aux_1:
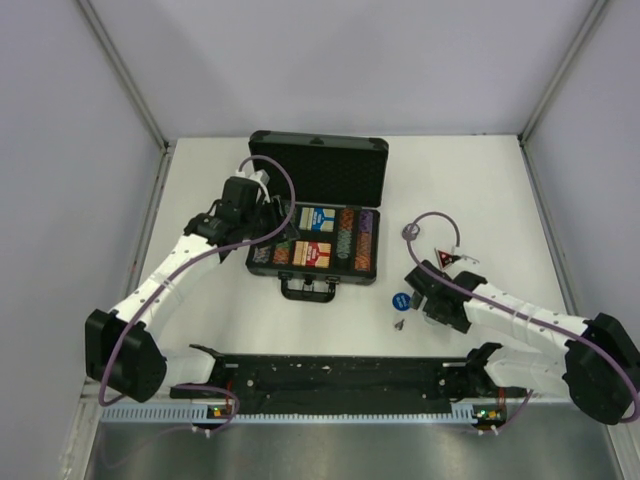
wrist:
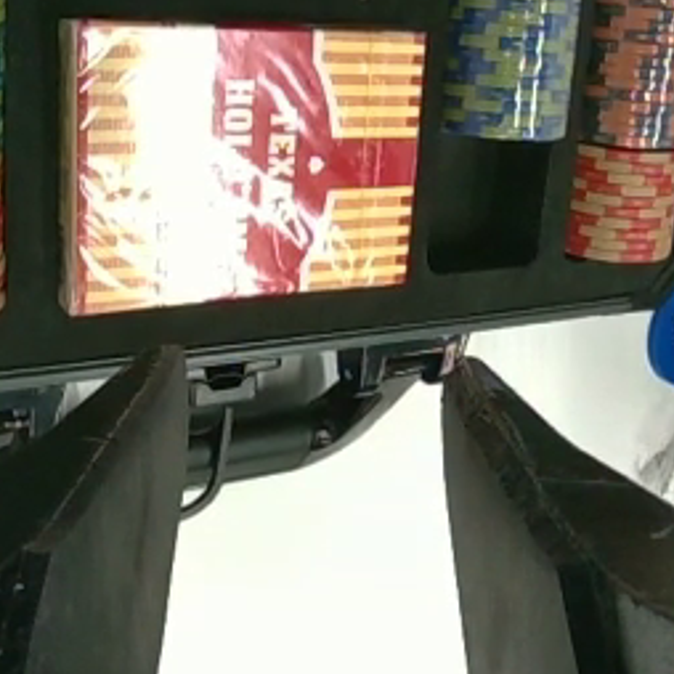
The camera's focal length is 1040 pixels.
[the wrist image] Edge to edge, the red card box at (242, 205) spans 6.3 centimeters.
